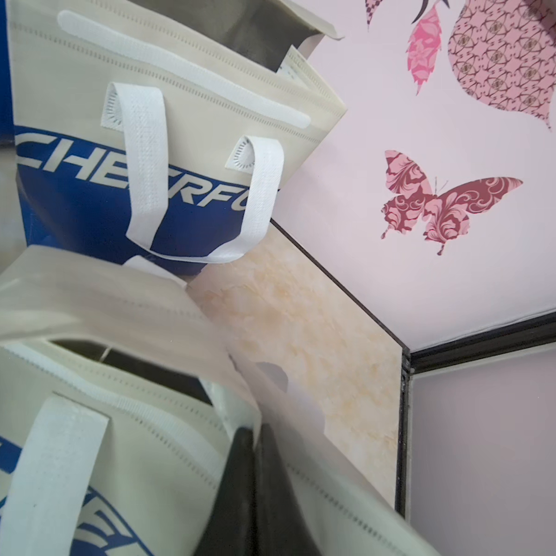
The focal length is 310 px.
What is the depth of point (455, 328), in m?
0.599
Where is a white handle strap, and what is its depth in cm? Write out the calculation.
Position in the image: (64, 489)
Edges: (13, 471), (85, 493)
Size in the image = sqrt((85 - 13)^2 + (493 - 471)^2) = 75 px
Real size ≈ 3.0 cm
Depth = focal length * real size / size in the image = 310 * 3.0 / 75 = 12.4 cm
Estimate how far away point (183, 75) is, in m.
0.180
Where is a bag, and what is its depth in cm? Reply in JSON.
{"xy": [141, 105], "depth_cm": 17.6}
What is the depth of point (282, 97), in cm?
20.5
